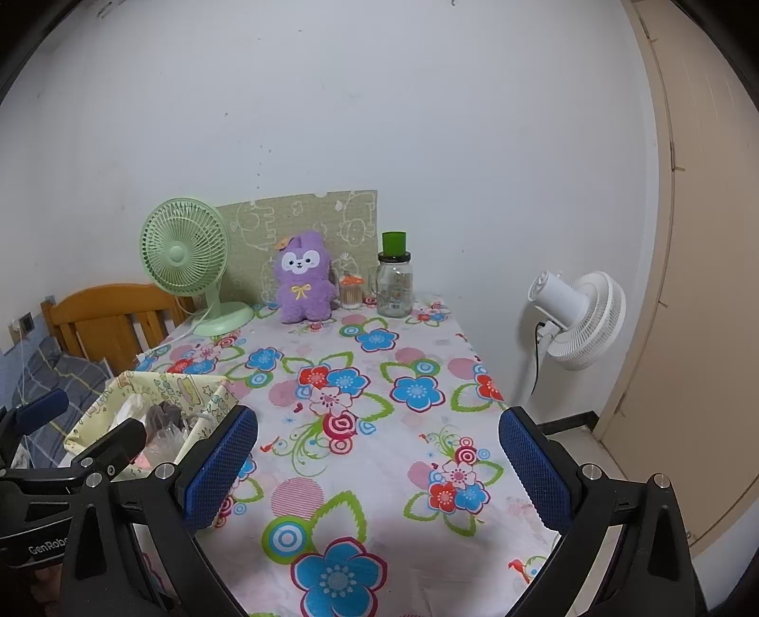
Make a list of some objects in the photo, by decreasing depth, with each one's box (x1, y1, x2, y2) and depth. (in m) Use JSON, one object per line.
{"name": "beige patterned board", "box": [218, 190, 378, 304], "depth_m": 0.696}
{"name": "purple plush toy", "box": [273, 231, 337, 323], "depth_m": 0.638}
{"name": "glass jar", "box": [376, 252, 413, 318], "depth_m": 0.633}
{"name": "white fan", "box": [528, 271, 626, 371], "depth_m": 0.604}
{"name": "green plastic cup", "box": [382, 231, 406, 257], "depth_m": 0.596}
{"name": "green desk fan", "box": [140, 198, 255, 337], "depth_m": 0.471}
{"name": "clear plastic bag", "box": [142, 423, 187, 468], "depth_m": 0.195}

